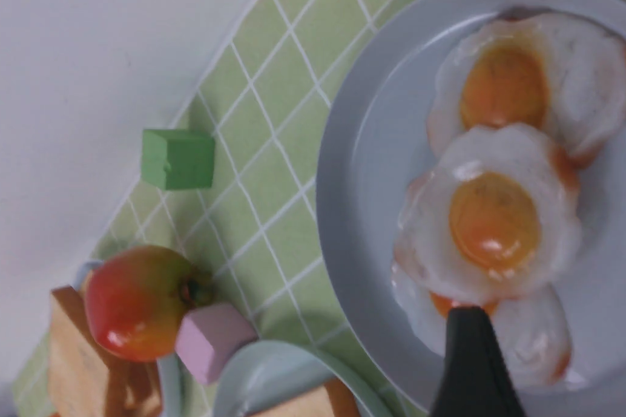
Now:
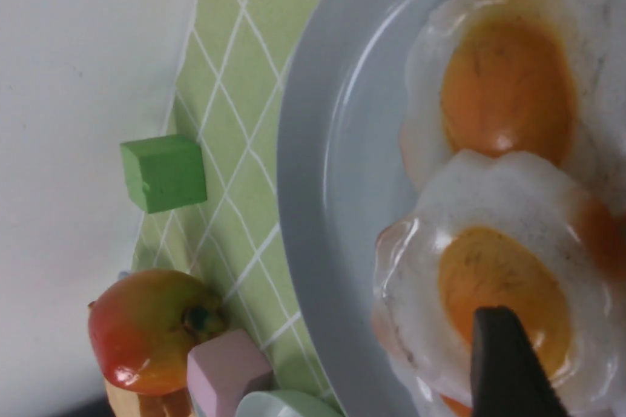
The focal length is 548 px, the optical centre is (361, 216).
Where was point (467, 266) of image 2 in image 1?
[476, 194]
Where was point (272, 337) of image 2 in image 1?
[264, 304]
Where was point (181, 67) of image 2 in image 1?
[209, 74]
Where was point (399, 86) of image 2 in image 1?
[426, 88]
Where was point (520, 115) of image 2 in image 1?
[516, 102]
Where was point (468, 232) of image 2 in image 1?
[477, 175]
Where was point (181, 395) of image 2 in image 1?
[146, 374]
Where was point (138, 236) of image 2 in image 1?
[107, 229]
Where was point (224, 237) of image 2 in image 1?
[226, 218]
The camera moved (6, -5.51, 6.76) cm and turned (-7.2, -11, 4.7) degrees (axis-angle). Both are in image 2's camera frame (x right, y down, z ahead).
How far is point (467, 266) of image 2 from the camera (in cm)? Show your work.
Match in image 1: (476, 194)
Lens distortion: small
Corrected for the turn = (476, 194) rotated by (7.2, 11, -4.7) degrees = (589, 106)
Disparity in y = 106 - 266 = -160 px
Pixels from centre = 106 - 216 = -110 px
Depth = (focal length * move down - pixels from centre * move ahead) / disparity = (548 * (-5.51) - (-110) * 6.76) / (-160) = (-3019.48 - (-743.6)) / (-160) = -2275.88 / (-160) = 14.2 cm
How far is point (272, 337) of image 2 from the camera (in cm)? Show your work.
Match in image 1: (264, 304)
Lens distortion: small
Corrected for the turn = (264, 304) rotated by (7.2, 11, -4.7) degrees = (375, 237)
Disparity in x = 375 - 272 = 103 px
Pixels from centre = 375 - 361 = 14 px
Depth = (focal length * move right - pixels from centre * move ahead) / disparity = (548 * 6 - 14 * 6.76) / 103 = (3288 - 94.64) / 103 = 3193.36 / 103 = 31.0 cm
